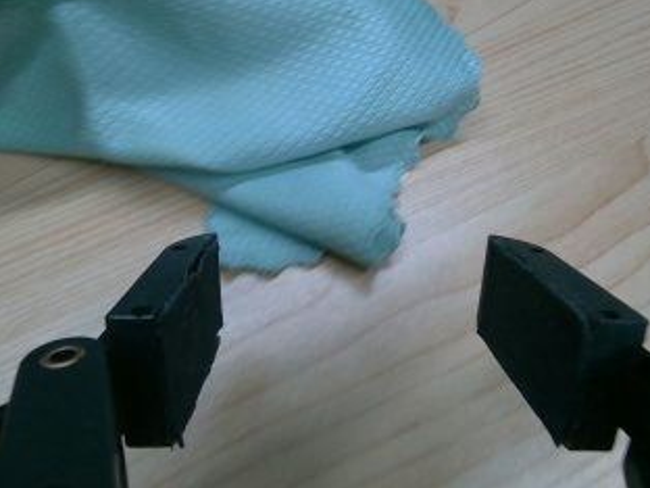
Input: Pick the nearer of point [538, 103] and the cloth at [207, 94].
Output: the cloth at [207, 94]
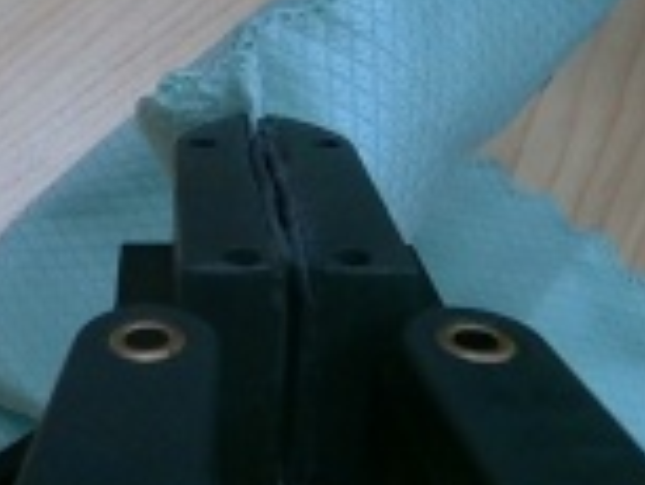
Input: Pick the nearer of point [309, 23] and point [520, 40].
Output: point [309, 23]
